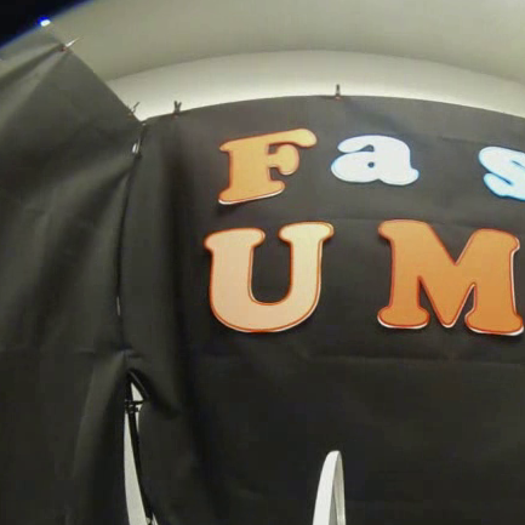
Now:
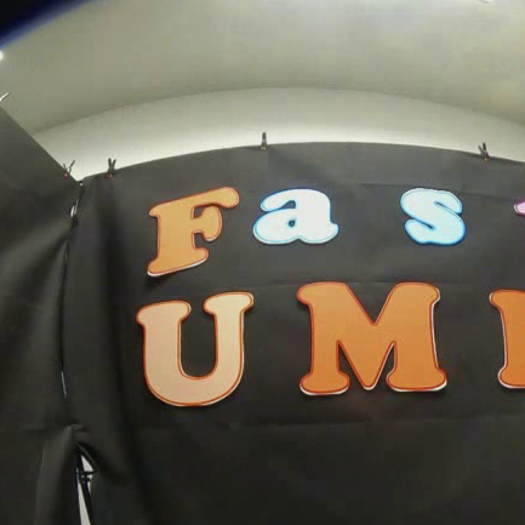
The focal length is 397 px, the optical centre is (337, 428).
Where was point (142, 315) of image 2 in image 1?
[211, 241]
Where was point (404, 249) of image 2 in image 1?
[483, 199]
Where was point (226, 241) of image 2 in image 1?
[303, 176]
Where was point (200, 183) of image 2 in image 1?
[274, 125]
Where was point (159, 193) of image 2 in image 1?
[230, 132]
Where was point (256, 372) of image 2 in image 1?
[331, 302]
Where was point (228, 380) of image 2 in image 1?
[302, 306]
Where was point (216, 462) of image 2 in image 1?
[281, 394]
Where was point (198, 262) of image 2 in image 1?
[273, 193]
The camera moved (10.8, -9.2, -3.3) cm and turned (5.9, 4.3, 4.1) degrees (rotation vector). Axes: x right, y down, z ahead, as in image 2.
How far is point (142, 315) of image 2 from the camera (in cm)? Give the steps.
In image 1: (211, 241)
Lens distortion: too large to triangulate
Depth ≈ 108.3 cm
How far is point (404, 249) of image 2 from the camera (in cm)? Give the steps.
In image 1: (483, 199)
Lens distortion: too large to triangulate
Depth ≈ 108.9 cm
